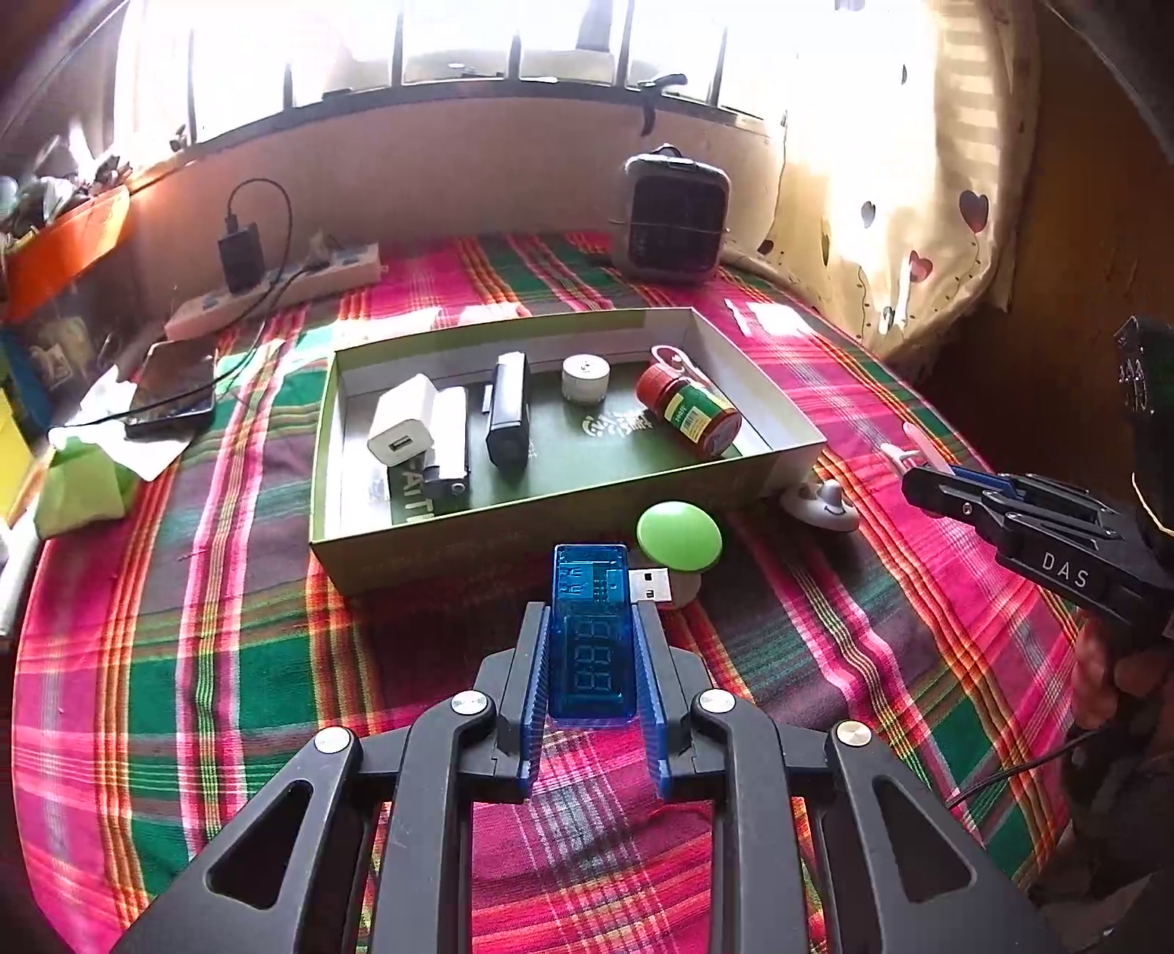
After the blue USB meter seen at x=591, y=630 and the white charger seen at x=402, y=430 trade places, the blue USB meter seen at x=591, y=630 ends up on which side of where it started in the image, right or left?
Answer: left
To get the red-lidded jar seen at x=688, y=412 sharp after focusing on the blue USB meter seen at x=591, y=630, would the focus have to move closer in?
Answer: no
